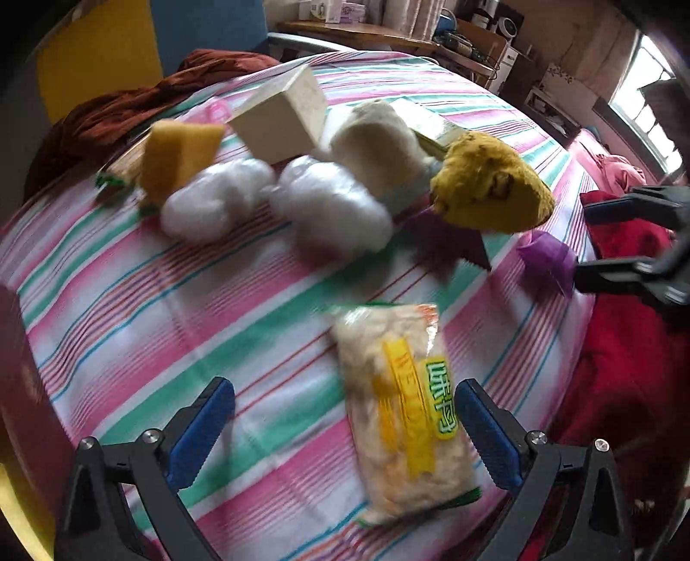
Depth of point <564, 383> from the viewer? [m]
That's 0.136 metres.

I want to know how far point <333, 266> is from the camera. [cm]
The camera is 14.9 centimetres from point <333, 266>.

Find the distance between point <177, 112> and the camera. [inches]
The depth is 8.7 inches.

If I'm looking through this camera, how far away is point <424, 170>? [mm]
Looks like 154 millimetres.

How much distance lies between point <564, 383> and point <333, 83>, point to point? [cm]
roughly 43.7 centimetres

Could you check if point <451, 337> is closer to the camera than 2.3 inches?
no

